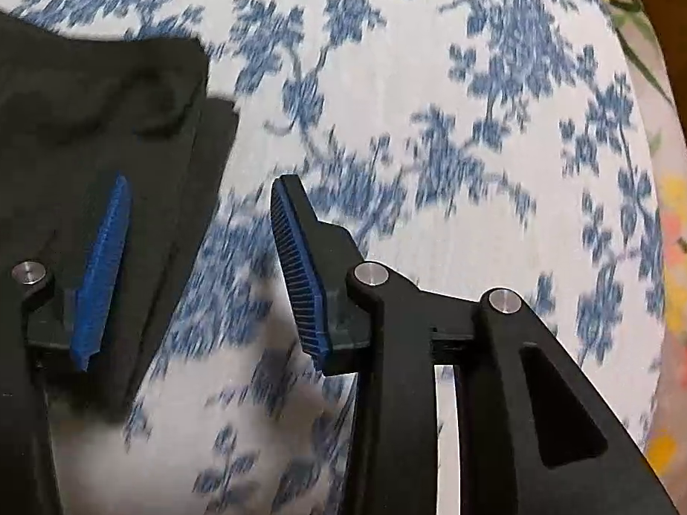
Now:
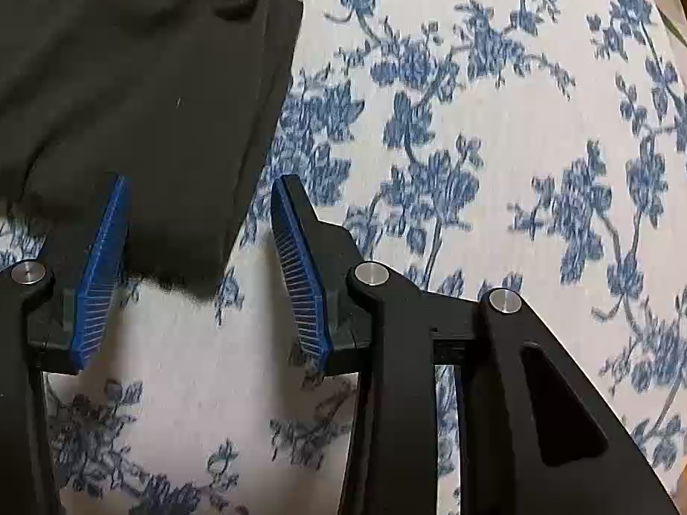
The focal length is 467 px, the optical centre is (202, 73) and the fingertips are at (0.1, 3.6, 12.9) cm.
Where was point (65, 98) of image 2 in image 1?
out of view
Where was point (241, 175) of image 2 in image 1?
[152, 312]
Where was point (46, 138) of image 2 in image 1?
out of view
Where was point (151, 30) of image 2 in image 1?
[72, 141]
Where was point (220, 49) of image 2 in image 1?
[140, 171]
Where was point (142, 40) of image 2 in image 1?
[63, 150]
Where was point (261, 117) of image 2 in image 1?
[179, 247]
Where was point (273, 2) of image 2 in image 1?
[204, 113]
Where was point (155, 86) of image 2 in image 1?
[68, 208]
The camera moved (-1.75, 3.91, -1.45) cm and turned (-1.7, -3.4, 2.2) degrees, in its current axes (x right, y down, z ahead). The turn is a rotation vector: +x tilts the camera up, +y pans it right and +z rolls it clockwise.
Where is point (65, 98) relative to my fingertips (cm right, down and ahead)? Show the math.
In image 1: out of view, so can't triangulate
Depth by eye ≈ 17.1 cm
Right of the camera ≈ -5.2 cm
Down from the camera ≈ 1.0 cm
Offset = (right, down, depth) - fingertips = (-5.2, 1.0, 17.1) - (0.1, 3.6, 12.9) = (-5.3, -2.6, 4.2) cm
Between the fingers? no
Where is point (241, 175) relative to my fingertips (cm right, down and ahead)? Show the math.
In image 1: (152, 312)
Lens distortion: too large to triangulate
Depth by eye ≈ 14.9 cm
Right of the camera = (x - centre x) · depth / focal length = (241 - 202) · 14.9 / 467 = 1.2 cm
Down from the camera = (y - centre y) · depth / focal length = (175 - 73) · 14.9 / 467 = 3.3 cm
Offset = (right, down, depth) - fingertips = (1.2, 3.3, 14.9) - (0.1, 3.6, 12.9) = (1.1, -0.3, 2.0) cm
Between the fingers? no
